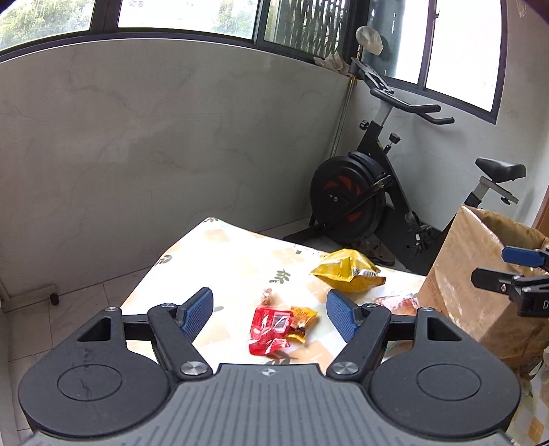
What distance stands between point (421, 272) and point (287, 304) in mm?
995

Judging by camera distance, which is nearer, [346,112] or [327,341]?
[327,341]

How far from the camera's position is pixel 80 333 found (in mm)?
67

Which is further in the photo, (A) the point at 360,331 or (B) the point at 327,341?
(B) the point at 327,341

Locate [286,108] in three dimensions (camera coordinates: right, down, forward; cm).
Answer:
(8.0, -62.2, 119.1)

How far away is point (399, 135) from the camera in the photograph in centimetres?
126.1

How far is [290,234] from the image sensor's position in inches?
58.61

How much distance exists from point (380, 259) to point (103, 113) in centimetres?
151.7

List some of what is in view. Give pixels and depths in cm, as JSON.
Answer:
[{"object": "red packet", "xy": [269, 329], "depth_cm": 34.0}, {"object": "exercise bike", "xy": [371, 191], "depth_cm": 117.6}, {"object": "cardboard box", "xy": [457, 257], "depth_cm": 33.4}, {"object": "flowered cloth", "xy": [219, 254], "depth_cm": 49.6}, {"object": "small orange packet", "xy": [302, 320], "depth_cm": 36.3}, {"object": "yellow bag", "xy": [348, 270], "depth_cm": 41.1}]

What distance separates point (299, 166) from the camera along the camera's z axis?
1.47 meters

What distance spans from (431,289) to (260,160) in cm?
103.7

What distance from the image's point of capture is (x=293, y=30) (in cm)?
115.3

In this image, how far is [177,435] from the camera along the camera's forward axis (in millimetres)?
36

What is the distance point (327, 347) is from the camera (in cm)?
34.4

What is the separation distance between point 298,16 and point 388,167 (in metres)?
1.06

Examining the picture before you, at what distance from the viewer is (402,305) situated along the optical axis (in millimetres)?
370

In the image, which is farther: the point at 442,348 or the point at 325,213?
the point at 325,213

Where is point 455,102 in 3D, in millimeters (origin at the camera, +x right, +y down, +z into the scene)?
(1038, -729, 1029)
